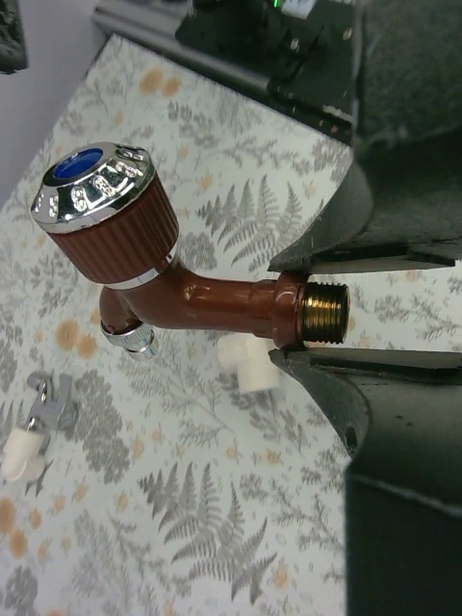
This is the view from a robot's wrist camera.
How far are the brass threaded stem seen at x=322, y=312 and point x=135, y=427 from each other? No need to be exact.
0.34 metres
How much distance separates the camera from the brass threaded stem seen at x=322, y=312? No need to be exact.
0.12 metres
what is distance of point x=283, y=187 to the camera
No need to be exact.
0.39 metres
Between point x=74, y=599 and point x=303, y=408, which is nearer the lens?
point x=303, y=408
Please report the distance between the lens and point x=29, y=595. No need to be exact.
0.43 metres
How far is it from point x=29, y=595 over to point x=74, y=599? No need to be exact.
0.07 metres
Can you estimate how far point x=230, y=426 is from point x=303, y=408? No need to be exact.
0.07 metres
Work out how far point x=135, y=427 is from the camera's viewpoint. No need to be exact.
0.41 metres
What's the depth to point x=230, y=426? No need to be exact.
0.36 metres
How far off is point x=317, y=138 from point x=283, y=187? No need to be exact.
0.06 metres
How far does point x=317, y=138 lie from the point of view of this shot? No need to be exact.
0.38 metres
